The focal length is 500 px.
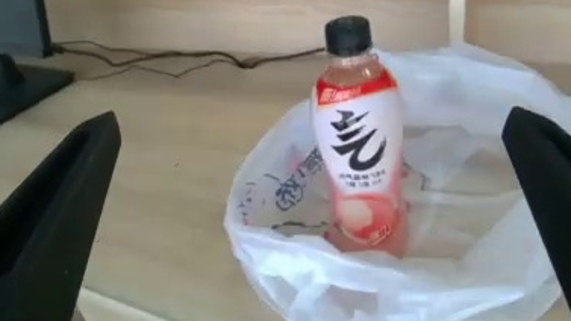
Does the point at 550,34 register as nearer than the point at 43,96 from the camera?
Yes

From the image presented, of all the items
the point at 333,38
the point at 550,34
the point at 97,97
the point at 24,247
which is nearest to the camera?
the point at 24,247

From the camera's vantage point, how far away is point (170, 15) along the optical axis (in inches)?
33.59

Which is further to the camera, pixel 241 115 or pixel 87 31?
pixel 87 31

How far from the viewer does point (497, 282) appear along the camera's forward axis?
0.311m

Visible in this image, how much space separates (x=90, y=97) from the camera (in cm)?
79.0

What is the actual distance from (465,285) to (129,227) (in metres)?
0.344

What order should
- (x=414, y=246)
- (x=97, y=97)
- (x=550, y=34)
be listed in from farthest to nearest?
(x=97, y=97)
(x=550, y=34)
(x=414, y=246)

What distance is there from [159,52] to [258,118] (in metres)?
0.354

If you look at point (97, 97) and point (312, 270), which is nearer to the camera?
point (312, 270)

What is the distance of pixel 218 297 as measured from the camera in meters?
0.421

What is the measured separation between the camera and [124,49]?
37.22 inches

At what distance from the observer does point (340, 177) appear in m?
0.354

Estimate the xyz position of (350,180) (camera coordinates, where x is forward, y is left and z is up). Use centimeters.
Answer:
(35.2, -4.6, -1.4)

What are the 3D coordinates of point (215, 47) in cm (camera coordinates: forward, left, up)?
(85.6, 12.1, 19.6)

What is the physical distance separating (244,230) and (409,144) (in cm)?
22.5

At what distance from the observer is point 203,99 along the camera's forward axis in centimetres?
71.3

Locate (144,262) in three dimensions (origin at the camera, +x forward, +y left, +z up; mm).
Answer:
(471, 134, -97)

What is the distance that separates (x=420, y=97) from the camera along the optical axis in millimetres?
505

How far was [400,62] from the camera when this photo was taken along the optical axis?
0.491 meters

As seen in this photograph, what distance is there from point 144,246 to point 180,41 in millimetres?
495

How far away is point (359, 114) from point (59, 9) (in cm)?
86.1

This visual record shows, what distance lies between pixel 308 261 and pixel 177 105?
17.31 inches
